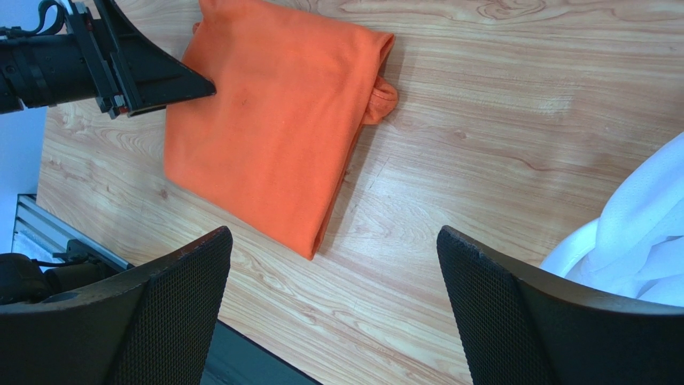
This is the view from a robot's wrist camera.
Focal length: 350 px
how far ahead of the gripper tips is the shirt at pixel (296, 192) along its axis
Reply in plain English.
In the pointing direction, the distance still to close between the jaws and the shirt at pixel (296, 192) is 4.6 in.

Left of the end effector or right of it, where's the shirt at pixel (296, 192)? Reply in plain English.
Horizontally, the shirt at pixel (296, 192) is offset from the gripper to the left.

